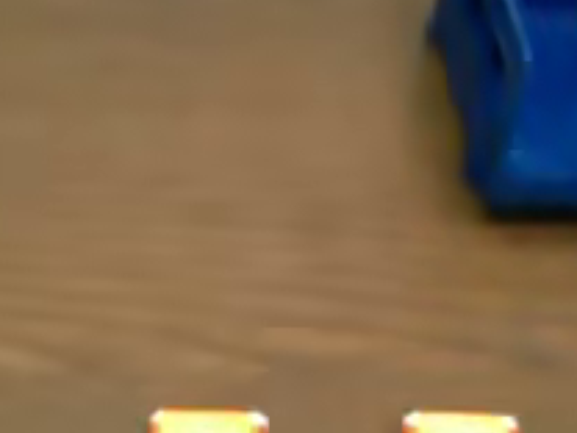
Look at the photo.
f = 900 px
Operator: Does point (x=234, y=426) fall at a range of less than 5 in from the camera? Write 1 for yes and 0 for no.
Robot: 0
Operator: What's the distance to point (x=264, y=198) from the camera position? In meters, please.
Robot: About 0.380 m from the camera.
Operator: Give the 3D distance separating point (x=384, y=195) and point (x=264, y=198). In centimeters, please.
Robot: Estimated: 5.1 cm.
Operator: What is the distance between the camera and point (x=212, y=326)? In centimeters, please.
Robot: About 33.2 cm.
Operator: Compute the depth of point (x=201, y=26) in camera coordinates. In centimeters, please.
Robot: 45.9 cm.
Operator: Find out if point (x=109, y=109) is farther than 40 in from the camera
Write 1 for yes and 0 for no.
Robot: 0
